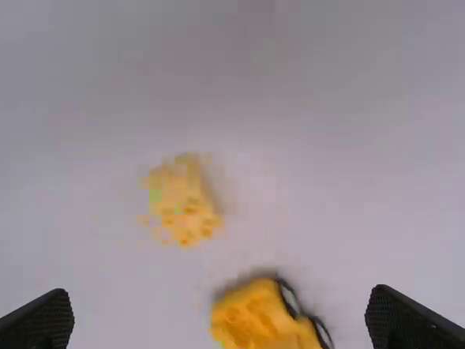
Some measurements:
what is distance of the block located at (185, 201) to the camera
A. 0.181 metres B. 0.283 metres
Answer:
A. 0.181 metres
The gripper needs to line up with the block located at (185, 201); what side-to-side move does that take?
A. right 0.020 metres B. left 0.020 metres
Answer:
B. left 0.020 metres
